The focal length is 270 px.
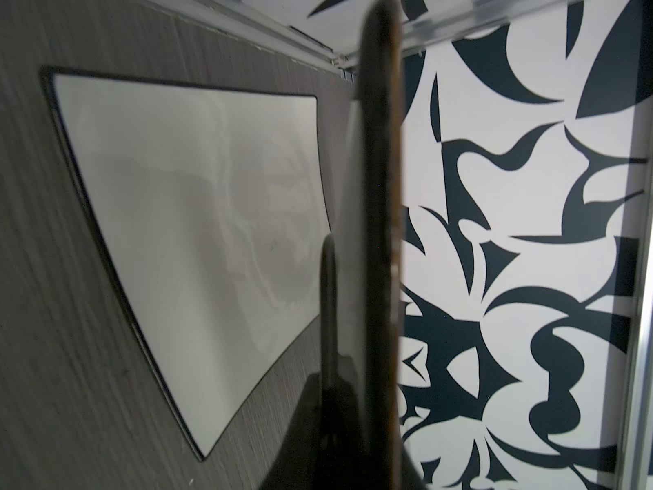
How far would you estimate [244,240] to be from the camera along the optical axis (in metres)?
0.22

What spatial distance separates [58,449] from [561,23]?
2.050 feet

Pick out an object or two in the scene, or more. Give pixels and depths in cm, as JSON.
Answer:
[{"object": "white square plate", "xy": [192, 233], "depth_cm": 18.1}]

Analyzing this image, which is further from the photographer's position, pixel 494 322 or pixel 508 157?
pixel 494 322

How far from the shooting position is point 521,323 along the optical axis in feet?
1.63

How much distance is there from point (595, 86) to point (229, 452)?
58.9 cm

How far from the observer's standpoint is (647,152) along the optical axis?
0.35m

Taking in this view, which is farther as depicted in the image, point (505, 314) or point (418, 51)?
point (505, 314)

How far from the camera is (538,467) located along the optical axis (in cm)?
56.8

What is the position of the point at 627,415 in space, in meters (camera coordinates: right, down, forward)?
(0.493, 0.262, 0.432)

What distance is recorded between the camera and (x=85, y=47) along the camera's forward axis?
0.469 ft

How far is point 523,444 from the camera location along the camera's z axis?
56.8 cm

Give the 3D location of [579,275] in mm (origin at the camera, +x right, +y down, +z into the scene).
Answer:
(415, 46, 429)

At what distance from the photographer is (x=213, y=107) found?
0.19 metres

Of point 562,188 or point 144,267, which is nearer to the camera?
point 144,267

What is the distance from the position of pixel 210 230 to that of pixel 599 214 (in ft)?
1.75

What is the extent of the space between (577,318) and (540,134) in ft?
0.98

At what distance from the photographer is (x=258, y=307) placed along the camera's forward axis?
0.774ft
